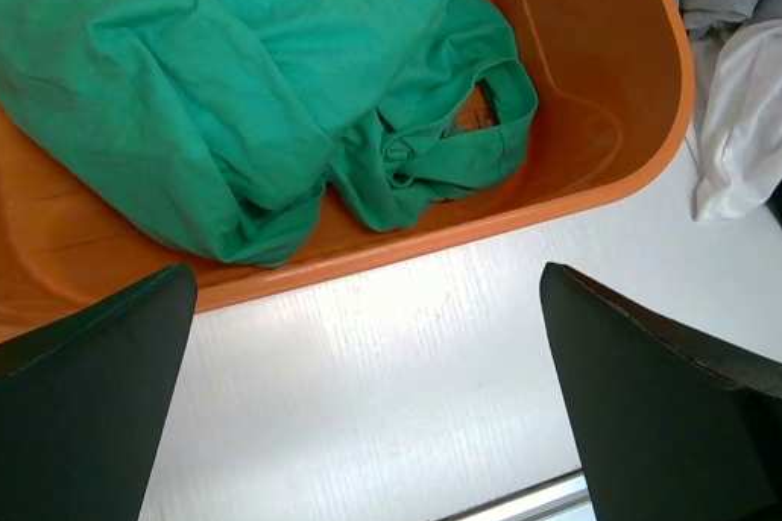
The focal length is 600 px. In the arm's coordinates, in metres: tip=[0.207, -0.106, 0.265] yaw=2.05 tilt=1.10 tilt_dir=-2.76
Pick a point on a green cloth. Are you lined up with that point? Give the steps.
Green cloth: pixel (233, 26)
Spot straight below the gripper: (294, 311)
Offset right in the image ≈ -0.044 m
Offset up in the image ≈ 0.145 m
Image right, in the arm's axes = (cos(yaw), sin(yaw)) = (cos(2.05), sin(2.05)) = (-0.461, 0.887)
Image up, in the arm's axes = (-sin(yaw), cos(yaw)) = (-0.887, -0.461)
Move = offset right · image right + offset up · image up = -0.044 · (-0.461, 0.887) + 0.145 · (-0.887, -0.461) = (-0.108, -0.106) m
Goal = tip + move = (0.207, -0.106) + (-0.108, -0.106) = (0.099, -0.212) m
Length of the move = √((-0.108)² + (-0.106)²) = 0.151 m
Lined up (within 0.02 m)? 0.151 ≥ 0.02, so no
